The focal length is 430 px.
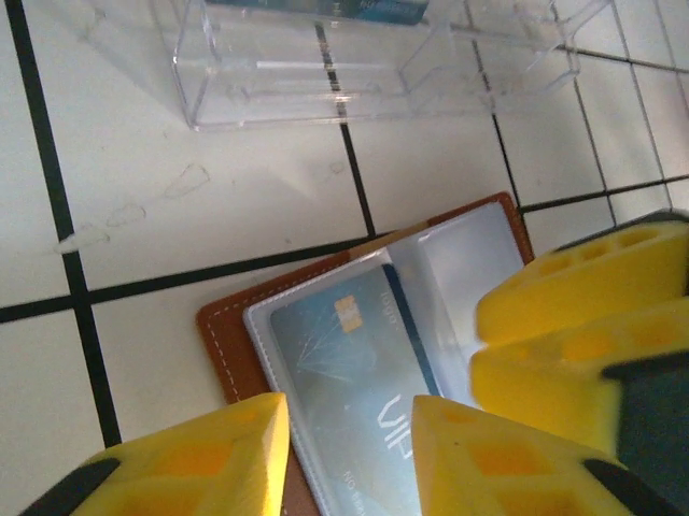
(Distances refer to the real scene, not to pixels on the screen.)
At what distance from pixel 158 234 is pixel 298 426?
0.231 ft

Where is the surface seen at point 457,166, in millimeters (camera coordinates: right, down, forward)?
(54, -44, 200)

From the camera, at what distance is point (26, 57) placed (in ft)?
0.37

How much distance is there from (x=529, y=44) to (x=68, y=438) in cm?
29.0

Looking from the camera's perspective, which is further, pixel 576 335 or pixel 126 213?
pixel 126 213

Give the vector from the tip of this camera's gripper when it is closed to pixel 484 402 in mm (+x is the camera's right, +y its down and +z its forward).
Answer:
(36, 3, 17)

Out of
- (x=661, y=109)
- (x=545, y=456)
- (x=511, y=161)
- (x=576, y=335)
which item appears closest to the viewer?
(x=545, y=456)

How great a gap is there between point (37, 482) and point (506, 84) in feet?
0.85

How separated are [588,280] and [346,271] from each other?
0.247ft

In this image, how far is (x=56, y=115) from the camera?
0.376ft

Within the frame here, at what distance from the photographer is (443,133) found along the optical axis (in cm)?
19.8

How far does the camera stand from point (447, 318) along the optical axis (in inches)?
6.56

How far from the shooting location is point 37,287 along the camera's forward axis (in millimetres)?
106

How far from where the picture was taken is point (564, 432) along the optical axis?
88 millimetres

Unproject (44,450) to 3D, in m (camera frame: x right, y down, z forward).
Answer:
(-0.071, 0.046, 0.101)

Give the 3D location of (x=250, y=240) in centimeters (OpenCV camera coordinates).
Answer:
(-3.0, -0.7, 13.9)

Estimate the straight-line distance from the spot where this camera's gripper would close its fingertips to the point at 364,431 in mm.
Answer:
50

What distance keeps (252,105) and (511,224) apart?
135mm

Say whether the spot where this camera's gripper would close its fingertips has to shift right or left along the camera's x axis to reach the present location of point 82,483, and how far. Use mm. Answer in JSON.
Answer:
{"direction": "left", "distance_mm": 38}

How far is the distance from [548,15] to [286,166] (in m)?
0.23

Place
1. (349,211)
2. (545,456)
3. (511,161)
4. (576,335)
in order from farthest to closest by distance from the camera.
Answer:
(511,161) → (349,211) → (576,335) → (545,456)

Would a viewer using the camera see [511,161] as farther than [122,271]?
Yes

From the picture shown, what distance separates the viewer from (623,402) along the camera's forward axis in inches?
3.04

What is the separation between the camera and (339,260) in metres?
0.15

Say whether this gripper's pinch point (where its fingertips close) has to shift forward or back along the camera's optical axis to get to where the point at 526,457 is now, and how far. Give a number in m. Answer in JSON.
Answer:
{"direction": "back", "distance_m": 0.024}

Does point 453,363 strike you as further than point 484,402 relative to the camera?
Yes

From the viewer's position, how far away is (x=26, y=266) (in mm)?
105
